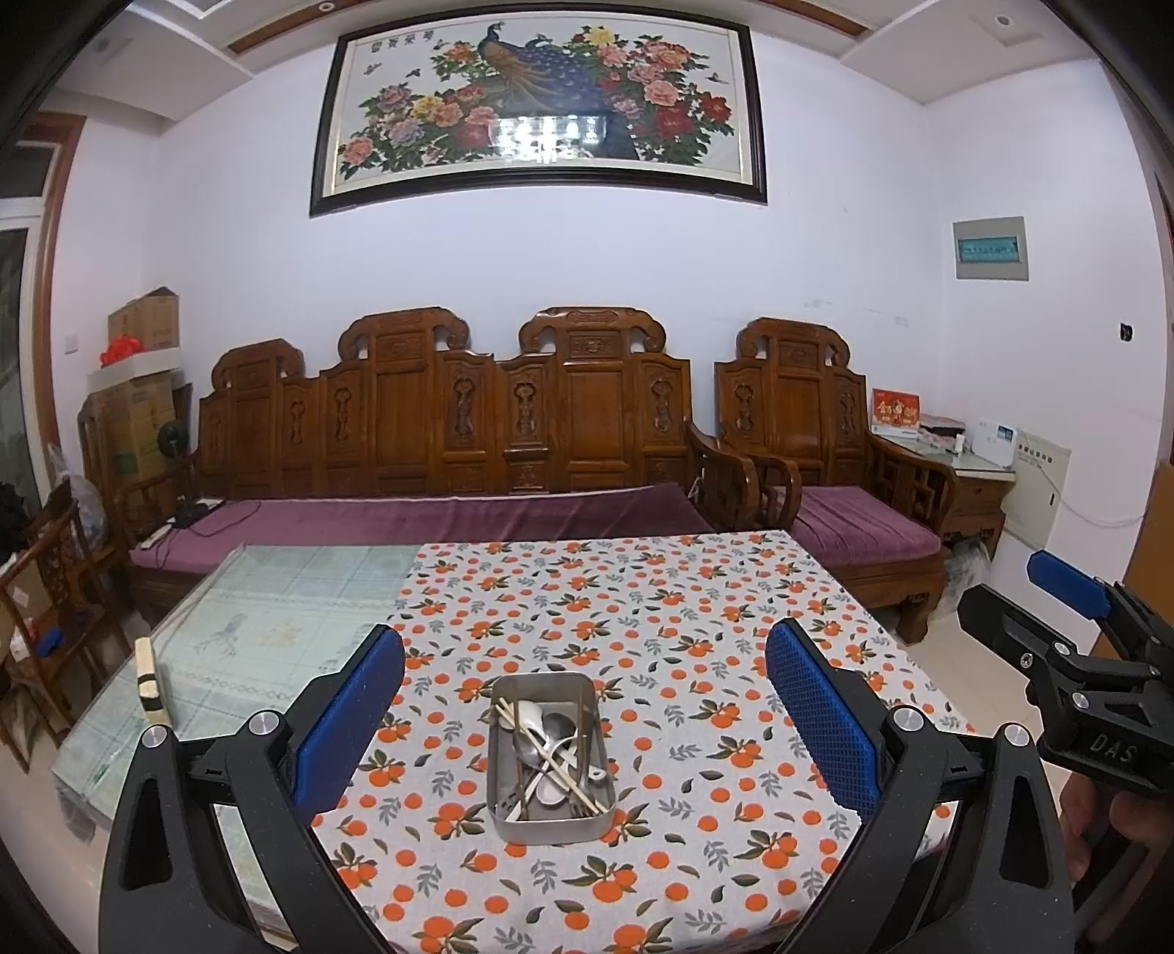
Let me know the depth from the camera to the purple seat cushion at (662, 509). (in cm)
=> 140.9 cm.
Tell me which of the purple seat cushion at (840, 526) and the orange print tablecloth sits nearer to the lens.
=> The orange print tablecloth.
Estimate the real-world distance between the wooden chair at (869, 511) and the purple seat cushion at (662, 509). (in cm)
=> 74.1 cm.
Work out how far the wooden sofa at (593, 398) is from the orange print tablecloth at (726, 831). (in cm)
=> 140.4 cm.
